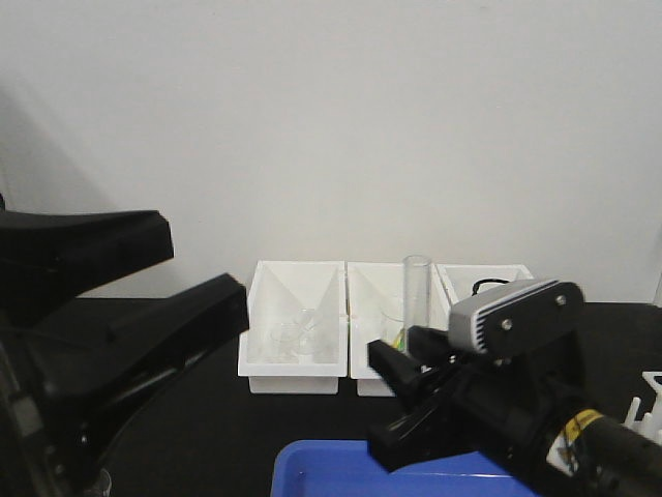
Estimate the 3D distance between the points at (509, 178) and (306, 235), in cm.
37.8
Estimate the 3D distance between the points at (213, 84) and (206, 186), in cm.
17.6
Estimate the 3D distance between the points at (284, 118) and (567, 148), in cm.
48.8
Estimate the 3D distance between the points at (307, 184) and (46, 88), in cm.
46.0
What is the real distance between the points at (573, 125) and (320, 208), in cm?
45.5
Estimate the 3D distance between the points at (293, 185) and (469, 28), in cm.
38.4
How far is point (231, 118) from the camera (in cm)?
85.8
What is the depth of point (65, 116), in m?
0.86
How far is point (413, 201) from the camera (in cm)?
91.4
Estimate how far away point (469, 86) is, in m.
0.84
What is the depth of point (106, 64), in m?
0.83
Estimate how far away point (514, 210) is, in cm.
92.4
